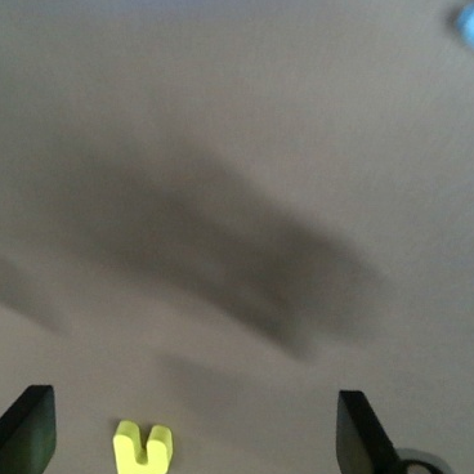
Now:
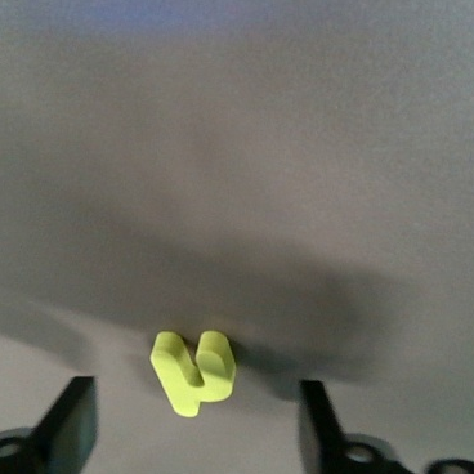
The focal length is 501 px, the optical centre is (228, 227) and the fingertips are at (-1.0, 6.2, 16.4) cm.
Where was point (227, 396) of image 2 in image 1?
[163, 473]
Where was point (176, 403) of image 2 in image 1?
out of view
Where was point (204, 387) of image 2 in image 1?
[147, 465]
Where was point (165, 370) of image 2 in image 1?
[120, 448]
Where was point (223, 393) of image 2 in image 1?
[161, 471]
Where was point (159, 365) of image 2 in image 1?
[116, 443]
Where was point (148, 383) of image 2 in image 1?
[103, 454]
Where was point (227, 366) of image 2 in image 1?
[168, 451]
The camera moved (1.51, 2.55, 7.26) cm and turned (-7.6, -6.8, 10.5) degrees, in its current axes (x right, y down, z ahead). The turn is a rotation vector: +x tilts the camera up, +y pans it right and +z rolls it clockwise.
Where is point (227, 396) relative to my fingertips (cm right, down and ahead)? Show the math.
In image 1: (163, 473)
Lens distortion: small
Without the rotation = (163, 473) rotated by (7.6, 6.8, -10.5) degrees = (262, 397)
Shift in x = 262 - 227 = 35 px
Pixels from centre = 262 - 228 = 34 px
Depth = (focal length * move right - pixels from centre * move ahead) / shift = (501 * 1.51 - 34 * 7.26) / 35 = (756.51 - 246.84) / 35 = 509.67 / 35 = 14.6 cm
Right of the camera = (x - centre x) * depth / focal length = (227 - 228) * 14.6 / 501 = 0.0 cm
Down from the camera = (y - centre y) * depth / focal length = (396 - 227) * 14.6 / 501 = 4.9 cm
Offset = (right, down, depth) - fingertips = (0.0, 4.9, 14.6) - (-1.0, 6.2, 16.4) = (1.0, -1.3, -1.8) cm
If I closed now, would that point be between the fingertips? maybe
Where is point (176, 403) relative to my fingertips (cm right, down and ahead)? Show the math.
In image 1: out of view, so can't triangulate
Depth: about 16.0 cm
Right of the camera = (x - centre x) * depth / focal length = (176 - 228) * 16.0 / 501 = -1.7 cm
Down from the camera = (y - centre y) * depth / focal length = (403 - 227) * 16.0 / 501 = 5.6 cm
Offset = (right, down, depth) - fingertips = (-1.7, 5.6, 16.0) - (-1.0, 6.2, 16.4) = (-0.7, -0.6, -0.4) cm
If I closed now, would that point be between the fingertips? yes
